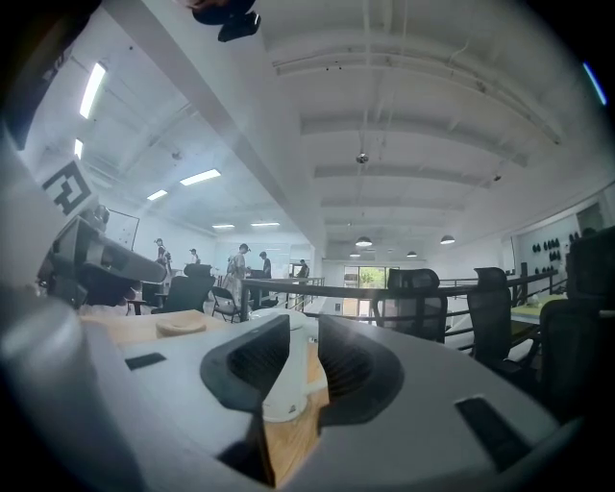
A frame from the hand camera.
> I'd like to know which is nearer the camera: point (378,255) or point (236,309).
point (236,309)
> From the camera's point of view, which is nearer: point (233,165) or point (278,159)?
point (278,159)
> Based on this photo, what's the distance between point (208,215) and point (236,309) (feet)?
18.4 feet
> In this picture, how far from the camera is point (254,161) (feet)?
4.3 feet
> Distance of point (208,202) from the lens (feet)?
15.6 feet
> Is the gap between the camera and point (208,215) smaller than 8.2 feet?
no
